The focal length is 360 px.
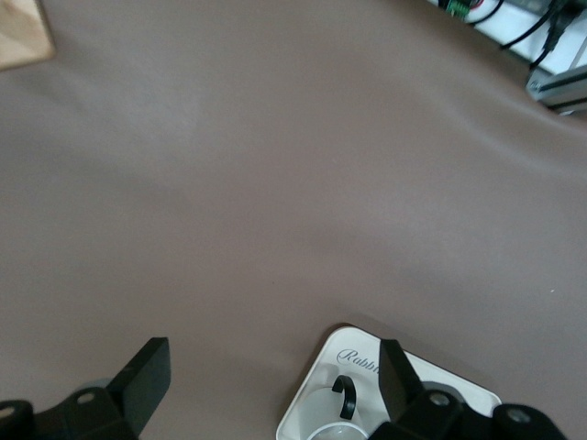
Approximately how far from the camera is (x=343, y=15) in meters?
0.459

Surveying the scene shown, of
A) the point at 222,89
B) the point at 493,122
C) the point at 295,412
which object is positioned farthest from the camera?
the point at 295,412

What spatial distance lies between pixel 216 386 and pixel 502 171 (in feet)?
1.687

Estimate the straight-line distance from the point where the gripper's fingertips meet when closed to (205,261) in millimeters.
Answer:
344

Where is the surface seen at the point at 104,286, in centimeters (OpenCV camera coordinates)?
(-26.2, 8.5, 48.2)

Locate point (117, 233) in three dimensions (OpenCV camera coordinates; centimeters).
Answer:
(-23.9, 1.3, 47.4)

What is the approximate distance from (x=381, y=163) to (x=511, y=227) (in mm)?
219

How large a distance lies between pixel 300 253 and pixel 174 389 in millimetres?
268

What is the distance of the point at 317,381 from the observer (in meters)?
0.525

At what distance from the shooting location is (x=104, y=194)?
46.6 centimetres

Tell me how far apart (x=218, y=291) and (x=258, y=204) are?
0.436 feet

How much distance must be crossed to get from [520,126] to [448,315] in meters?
0.290

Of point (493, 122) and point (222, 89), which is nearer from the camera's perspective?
point (222, 89)

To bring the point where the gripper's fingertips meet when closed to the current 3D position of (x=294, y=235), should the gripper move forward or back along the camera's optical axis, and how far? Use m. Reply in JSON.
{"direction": "forward", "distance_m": 0.330}

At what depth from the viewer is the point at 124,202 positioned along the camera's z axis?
469 millimetres

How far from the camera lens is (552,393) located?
0.561m

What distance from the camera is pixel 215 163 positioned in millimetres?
473

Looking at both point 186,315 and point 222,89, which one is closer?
point 222,89

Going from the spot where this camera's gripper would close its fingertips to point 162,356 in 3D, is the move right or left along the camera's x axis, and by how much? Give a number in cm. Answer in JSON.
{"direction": "left", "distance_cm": 4.4}

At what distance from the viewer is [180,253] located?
485 mm

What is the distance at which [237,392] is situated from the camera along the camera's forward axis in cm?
51.8

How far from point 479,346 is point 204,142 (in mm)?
504

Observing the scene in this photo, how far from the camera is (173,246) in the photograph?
482mm

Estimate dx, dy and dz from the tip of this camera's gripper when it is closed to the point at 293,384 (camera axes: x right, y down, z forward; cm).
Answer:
(0.5, 17.6, 36.0)

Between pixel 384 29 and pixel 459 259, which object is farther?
pixel 459 259

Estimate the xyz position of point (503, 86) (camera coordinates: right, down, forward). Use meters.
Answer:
(0.286, -0.190, 0.487)

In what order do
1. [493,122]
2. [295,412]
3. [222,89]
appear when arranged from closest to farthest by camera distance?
1. [222,89]
2. [493,122]
3. [295,412]
